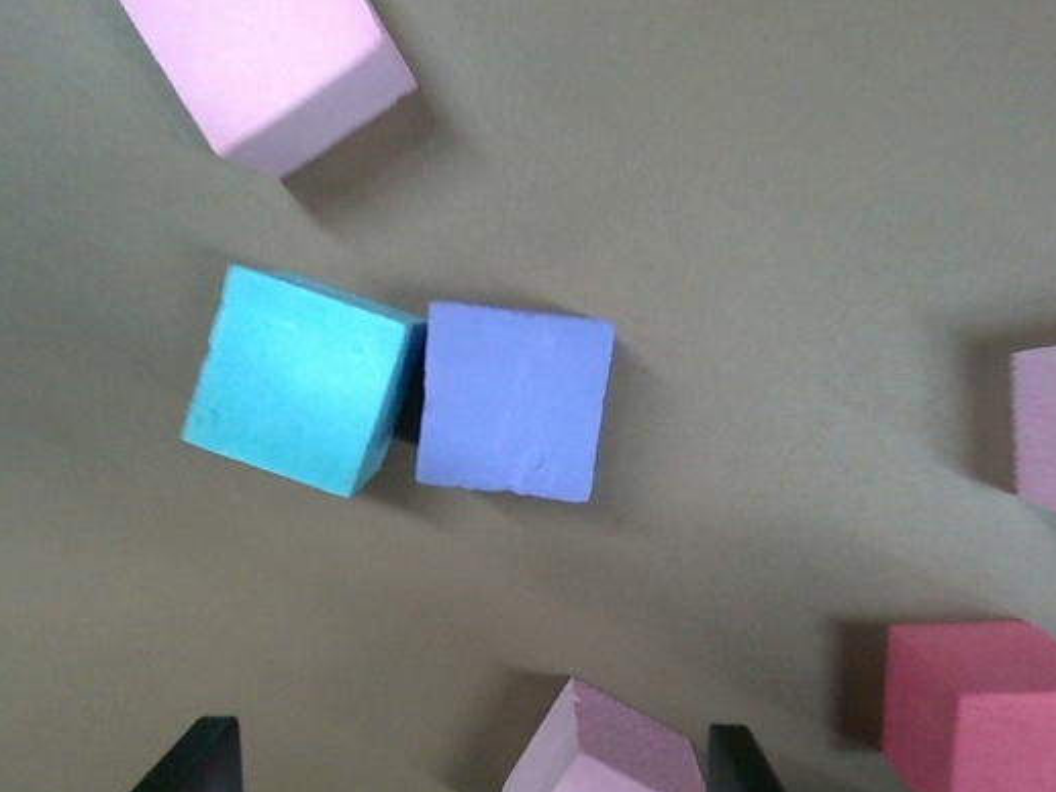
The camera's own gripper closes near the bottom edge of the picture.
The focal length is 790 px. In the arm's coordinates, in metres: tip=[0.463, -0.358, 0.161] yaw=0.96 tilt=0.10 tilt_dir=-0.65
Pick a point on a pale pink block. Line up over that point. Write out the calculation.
Pale pink block: at (280, 58)
Where the gripper would land: (501, 540)
Gap right in the picture ≈ -0.060 m
Gap up in the picture ≈ 0.170 m
Picture right, in the arm's axes = (cos(yaw), sin(yaw)) = (cos(0.96), sin(0.96)) = (0.574, 0.819)
Picture up, in the arm's axes = (-sin(yaw), cos(yaw)) = (-0.819, 0.574)
Move = gap right × picture right + gap up × picture up = -0.060 × (0.574, 0.819) + 0.170 × (-0.819, 0.574) = (-0.174, 0.048) m
Target = tip + move = (0.463, -0.358) + (-0.174, 0.048) = (0.289, -0.310) m
Length of the move = √((-0.174)² + 0.048²) = 0.180 m
Already lined up (within 0.02 m)? 0.180 ≥ 0.02, so no
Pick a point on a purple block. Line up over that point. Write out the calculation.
Purple block: at (515, 382)
Where the gripper would land: (501, 540)
Gap right in the picture ≈ 0.008 m
Gap up in the picture ≈ 0.070 m
Picture right, in the arm's axes = (cos(yaw), sin(yaw)) = (cos(0.96), sin(0.96)) = (0.574, 0.819)
Picture up, in the arm's axes = (-sin(yaw), cos(yaw)) = (-0.819, 0.574)
Move = gap right × picture right + gap up × picture up = 0.008 × (0.574, 0.819) + 0.070 × (-0.819, 0.574) = (-0.053, 0.047) m
Target = tip + move = (0.463, -0.358) + (-0.053, 0.047) = (0.410, -0.311) m
Length of the move = √((-0.053)² + 0.047²) = 0.071 m
Already lined up (within 0.02 m)? 0.071 ≥ 0.02, so no
